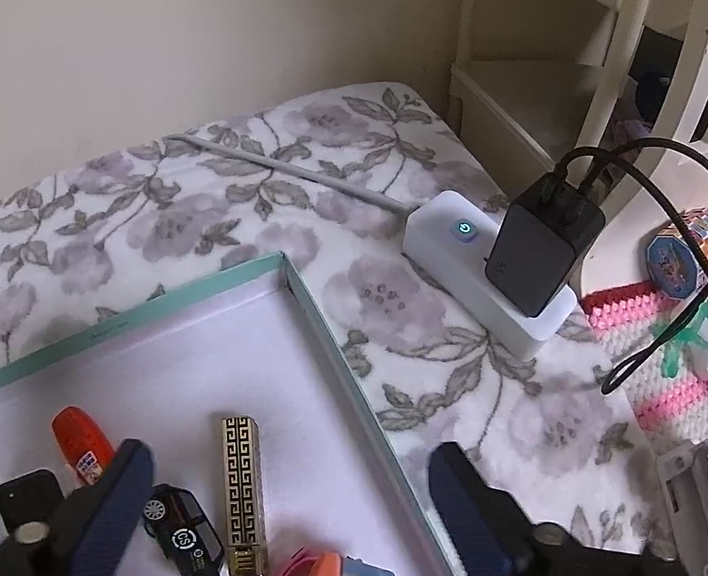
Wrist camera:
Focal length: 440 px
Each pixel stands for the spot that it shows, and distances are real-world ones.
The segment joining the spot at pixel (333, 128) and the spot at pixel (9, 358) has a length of thirty-three centimetres.
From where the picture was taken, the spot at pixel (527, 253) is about twenty-one centimetres away.
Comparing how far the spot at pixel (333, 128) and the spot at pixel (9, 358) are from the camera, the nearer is the spot at pixel (9, 358).
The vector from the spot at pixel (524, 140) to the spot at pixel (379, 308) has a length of twenty-four centimetres.
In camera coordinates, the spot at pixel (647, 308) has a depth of twenty-nine centimetres.
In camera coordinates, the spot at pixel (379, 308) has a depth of twenty-seven centimetres.
